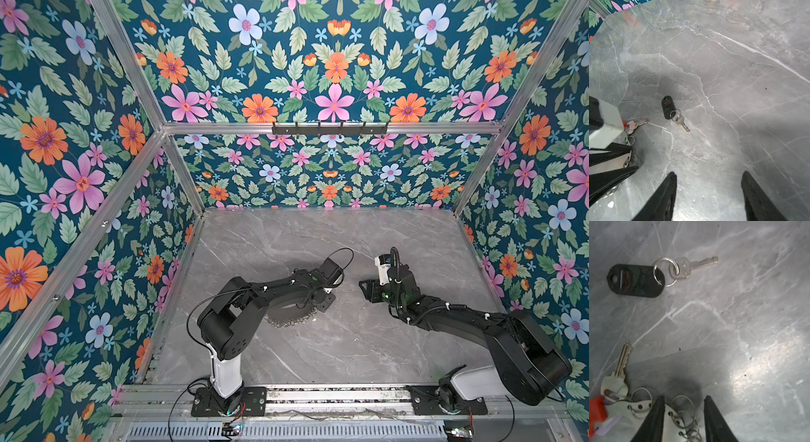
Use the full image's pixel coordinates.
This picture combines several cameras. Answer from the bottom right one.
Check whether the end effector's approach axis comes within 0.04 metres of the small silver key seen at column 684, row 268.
Nope.

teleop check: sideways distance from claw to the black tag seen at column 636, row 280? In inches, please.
1.4 inches left.

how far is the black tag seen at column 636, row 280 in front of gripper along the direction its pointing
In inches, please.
1.7 inches.

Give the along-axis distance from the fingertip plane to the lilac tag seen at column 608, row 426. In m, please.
0.008 metres.

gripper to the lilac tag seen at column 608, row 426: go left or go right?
Left.

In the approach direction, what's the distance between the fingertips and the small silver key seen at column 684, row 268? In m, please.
0.040 metres.

